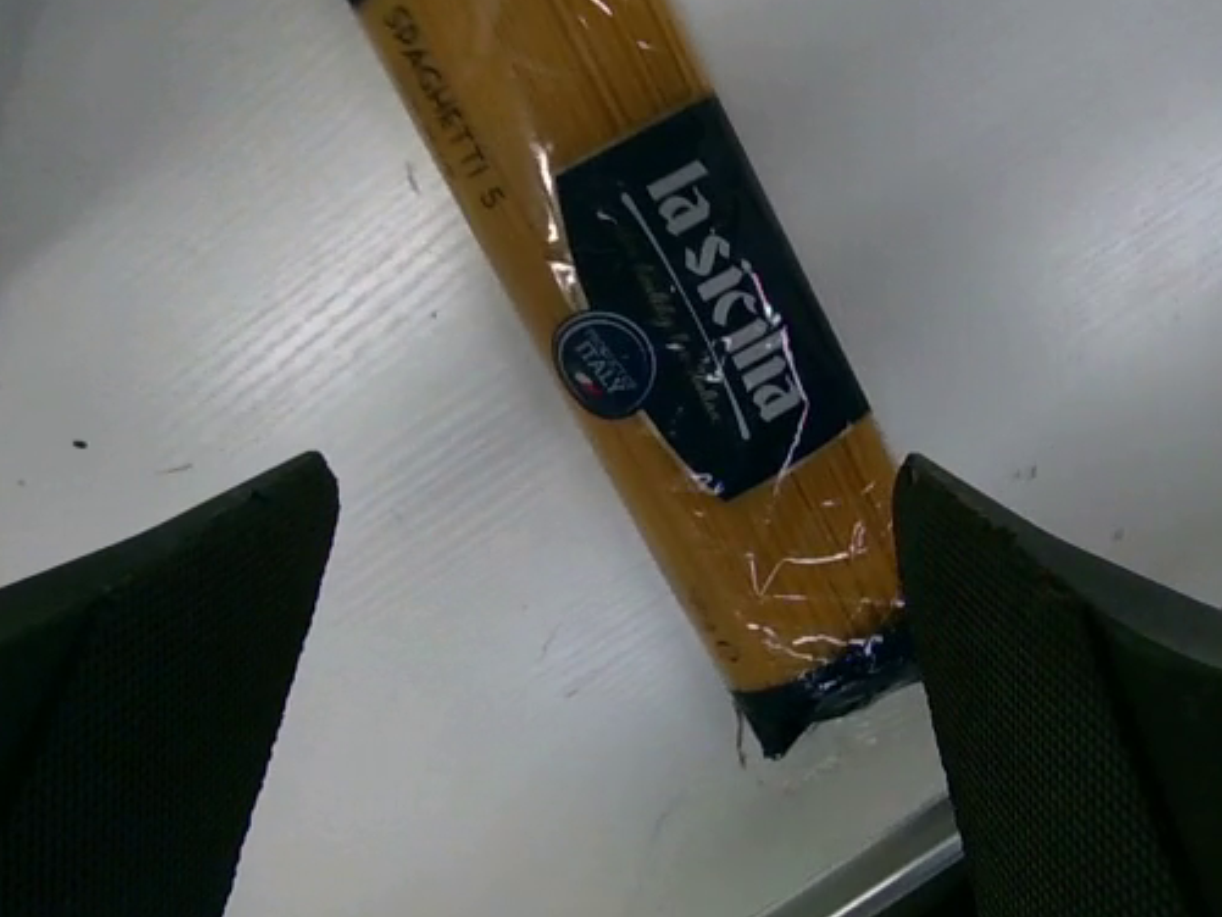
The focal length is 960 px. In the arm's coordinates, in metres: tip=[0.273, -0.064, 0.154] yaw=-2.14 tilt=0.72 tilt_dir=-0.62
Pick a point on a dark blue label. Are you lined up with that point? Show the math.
Dark blue label: at (686, 267)
Spot straight below the gripper: (607, 354)
Gap right in the picture ≈ 0.022 m
Gap up in the picture ≈ 0.023 m
Picture right, in the arm's axes = (cos(yaw), sin(yaw)) = (cos(-2.14), sin(-2.14)) = (-0.539, -0.842)
Picture up, in the arm's axes = (-sin(yaw), cos(yaw)) = (0.842, -0.539)
Move = gap right × picture right + gap up × picture up = 0.022 × (-0.539, -0.842) + 0.023 × (0.842, -0.539) = (0.008, -0.031) m
Target = tip + move = (0.273, -0.064) + (0.008, -0.031) = (0.281, -0.095) m
Length of the move = √(0.008² + (-0.031)²) = 0.032 m
Lined up (within 0.02 m)? 0.032 ≥ 0.02, so no
